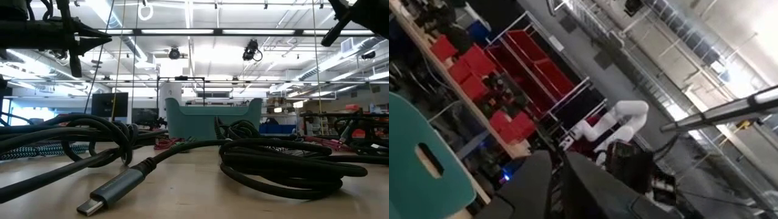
Give an estimate of the distance between the spot at (407, 26) and the spot at (635, 67). Use metres. Round it. Tell me briefly.
=> Close to 2.9 meters.
Ranking the spot at (637, 206) and the spot at (590, 99) by distance from the camera, which comes out farther? Answer in a sentence.
=> The spot at (590, 99) is deeper.
what depth is the spot at (704, 99) at
Use metres. Round it. Answer in a sentence.
=> It's about 4.3 meters away.
Checking: how far is the spot at (407, 26) from my camera right now, in metres? Round it. Tell me briefly.
=> Roughly 2.4 meters.
Does the spot at (396, 61) lie beyond 5.3 meters of the camera? Reply YES or NO.
=> NO
How far from the camera would you say the spot at (437, 3) is, in metres? Round it. Answer in a sentence.
=> The camera is 2.9 meters from the spot at (437, 3).
Estimate how far from the lens the spot at (635, 67) is. Use metres. Round it. Answer in a sentence.
=> I'd say 4.7 meters.
